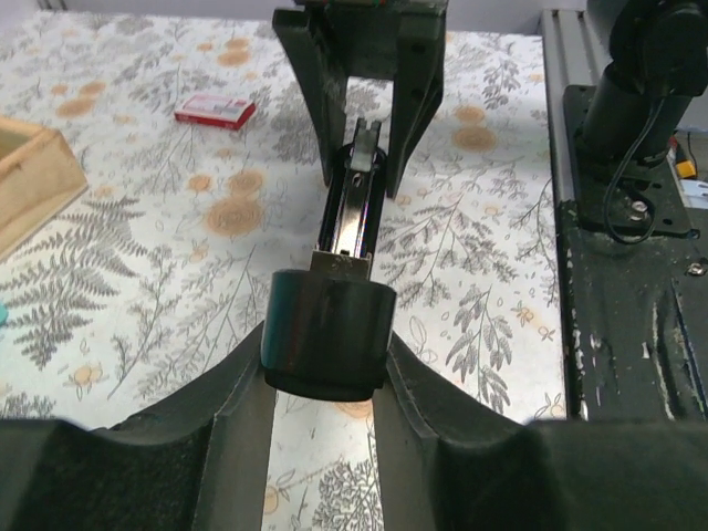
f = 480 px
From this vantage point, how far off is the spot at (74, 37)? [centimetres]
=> Around 60.8 cm.
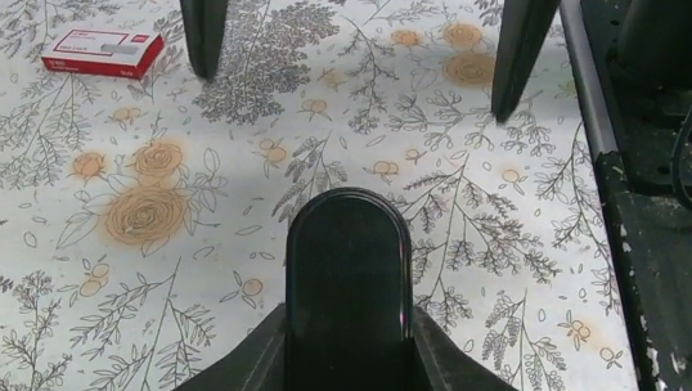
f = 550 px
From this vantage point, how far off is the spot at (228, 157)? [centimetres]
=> Around 31.7 cm.
